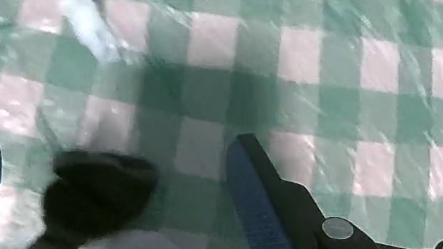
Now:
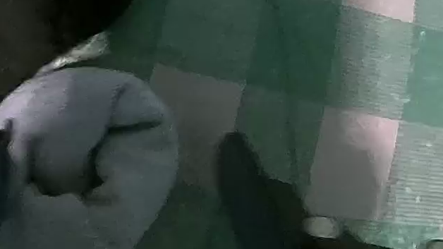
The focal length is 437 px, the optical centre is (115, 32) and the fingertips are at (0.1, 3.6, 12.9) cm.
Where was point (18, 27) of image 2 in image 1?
[93, 215]
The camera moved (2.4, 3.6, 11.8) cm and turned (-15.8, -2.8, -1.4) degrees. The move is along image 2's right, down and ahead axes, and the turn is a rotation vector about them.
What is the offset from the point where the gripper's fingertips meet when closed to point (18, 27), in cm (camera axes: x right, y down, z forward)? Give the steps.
Same point in image 1: (93, 215)
Lens distortion: large, but it mostly cancels out here
Without the rotation = (93, 215) rotated by (15.8, 2.8, 1.4) degrees = (113, 85)
Shift in x = 113 - 18 = 95 px
Pixels from centre = 113 - 115 = -2 px
Depth = (focal length * move right - pixels from centre * move ahead) / shift = (437 * 2.4 - (-2) * 11.8) / 95 = (1048.8 - (-23.6)) / 95 = 1072.4 / 95 = 11.3 cm
Right of the camera = (x - centre x) * depth / focal length = (18 - 115) * 11.3 / 437 = -2.5 cm
Down from the camera = (y - centre y) * depth / focal length = (27 - 32) * 11.3 / 437 = -0.1 cm
From the fingertips = (right, down, depth) - fingertips = (-2.5, -0.1, 11.3) - (0.1, 3.6, 12.9) = (-2.6, -3.7, -1.6) cm
Between the fingers? no
